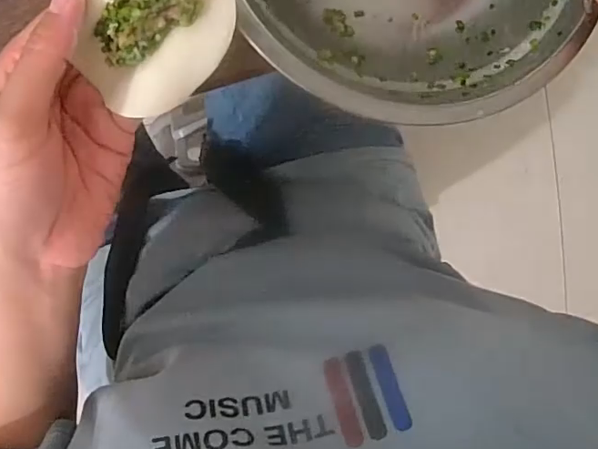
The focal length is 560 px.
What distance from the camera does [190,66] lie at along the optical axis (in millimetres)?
208

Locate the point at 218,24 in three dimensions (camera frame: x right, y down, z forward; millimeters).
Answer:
(-32, -77, 207)

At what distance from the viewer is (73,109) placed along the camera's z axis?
0.743ft

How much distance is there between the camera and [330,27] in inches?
11.92

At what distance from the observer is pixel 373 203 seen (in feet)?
1.630

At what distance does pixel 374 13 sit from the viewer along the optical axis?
311 millimetres

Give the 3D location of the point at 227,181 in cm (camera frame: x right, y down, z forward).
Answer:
(-6.2, -3.6, 48.6)

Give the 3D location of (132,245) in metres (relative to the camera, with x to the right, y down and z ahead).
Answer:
(-0.143, 0.022, 0.472)

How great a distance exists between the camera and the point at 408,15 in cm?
31.4

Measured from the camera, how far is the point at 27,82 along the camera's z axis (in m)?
0.179

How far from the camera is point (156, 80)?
20.7 cm

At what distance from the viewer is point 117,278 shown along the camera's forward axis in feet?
1.493
